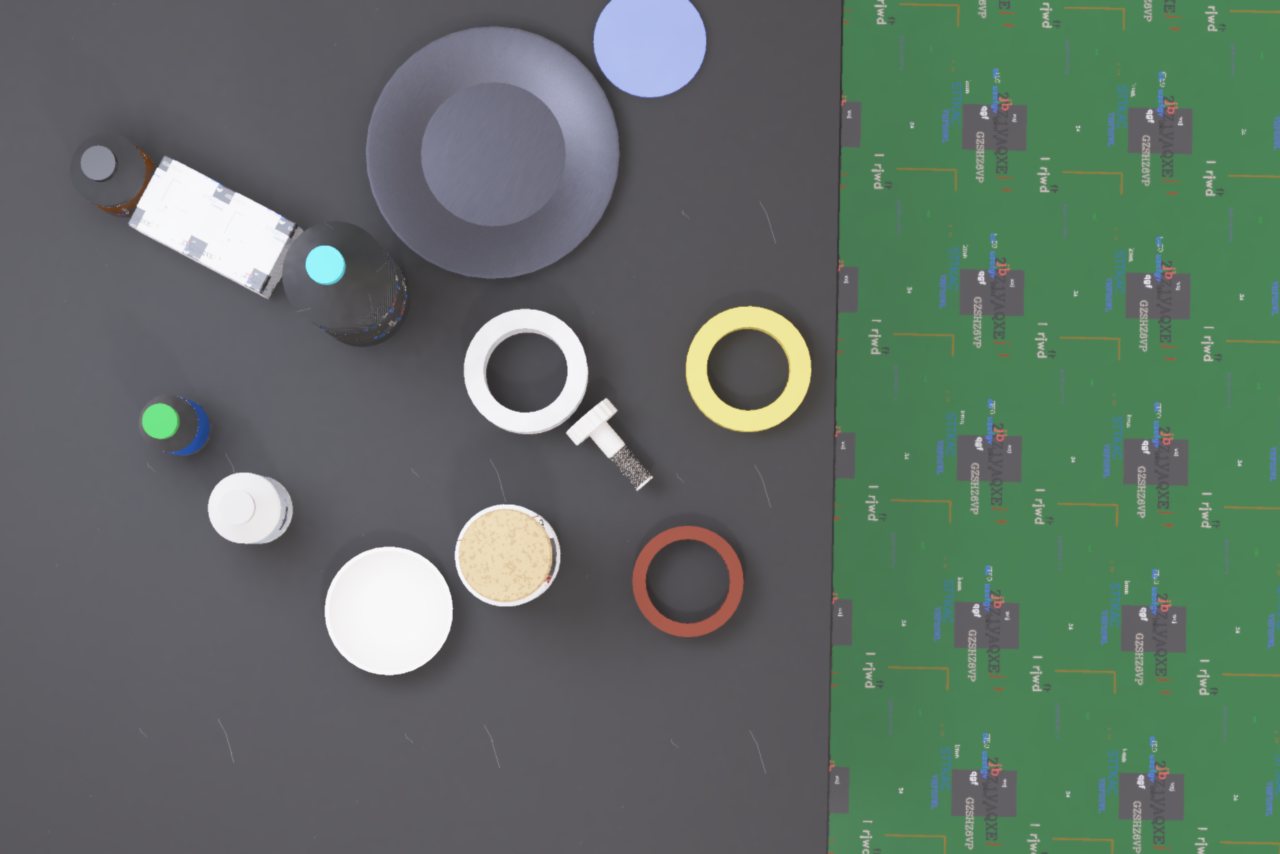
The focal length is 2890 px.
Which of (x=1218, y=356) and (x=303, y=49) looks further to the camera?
(x=1218, y=356)

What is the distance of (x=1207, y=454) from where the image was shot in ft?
11.692

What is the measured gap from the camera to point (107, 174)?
250.2cm

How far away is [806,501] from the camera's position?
2621 mm

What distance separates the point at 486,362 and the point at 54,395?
394 mm

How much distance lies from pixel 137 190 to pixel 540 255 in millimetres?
363

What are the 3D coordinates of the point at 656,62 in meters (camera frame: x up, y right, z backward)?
(0.332, 0.015, -2.635)

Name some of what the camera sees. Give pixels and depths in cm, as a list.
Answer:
- bottle [175, 425]: 249.1 cm

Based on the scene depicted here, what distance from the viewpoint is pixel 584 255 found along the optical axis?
2.632m

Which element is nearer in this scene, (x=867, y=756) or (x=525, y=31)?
(x=525, y=31)

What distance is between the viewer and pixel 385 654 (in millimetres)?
2604

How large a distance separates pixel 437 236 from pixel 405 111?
0.386 ft

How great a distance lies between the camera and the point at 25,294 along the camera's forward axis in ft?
8.630

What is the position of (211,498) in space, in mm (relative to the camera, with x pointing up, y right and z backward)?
(-62, -373, -2518)

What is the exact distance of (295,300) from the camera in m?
2.388

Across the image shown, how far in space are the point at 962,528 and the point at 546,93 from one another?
1.130 m

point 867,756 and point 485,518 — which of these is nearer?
point 485,518

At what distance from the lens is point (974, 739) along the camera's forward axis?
3548mm
